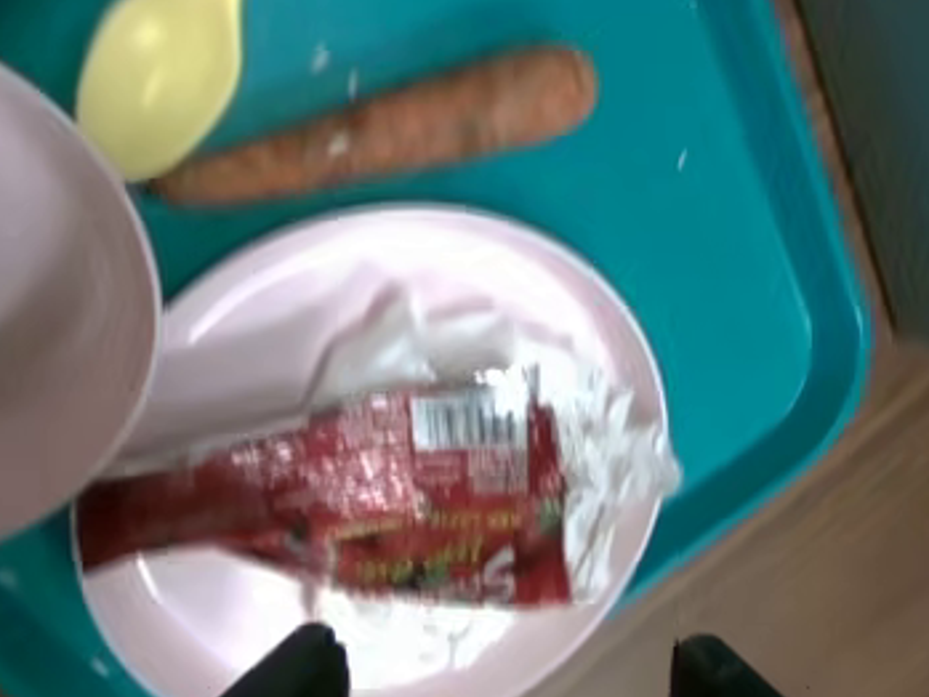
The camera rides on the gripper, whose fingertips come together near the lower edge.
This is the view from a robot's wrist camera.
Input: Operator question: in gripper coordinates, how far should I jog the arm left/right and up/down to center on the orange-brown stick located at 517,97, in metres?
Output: 0.002m to the right, 0.034m up
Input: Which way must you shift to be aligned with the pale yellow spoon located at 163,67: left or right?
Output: left
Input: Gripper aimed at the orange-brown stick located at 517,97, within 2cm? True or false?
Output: false
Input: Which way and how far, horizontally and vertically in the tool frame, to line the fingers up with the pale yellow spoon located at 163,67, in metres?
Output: 0.085m to the left, 0.044m up
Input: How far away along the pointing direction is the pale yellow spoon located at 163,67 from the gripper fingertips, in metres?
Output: about 0.151m
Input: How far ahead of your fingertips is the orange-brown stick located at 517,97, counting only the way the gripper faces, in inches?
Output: about 6.7in
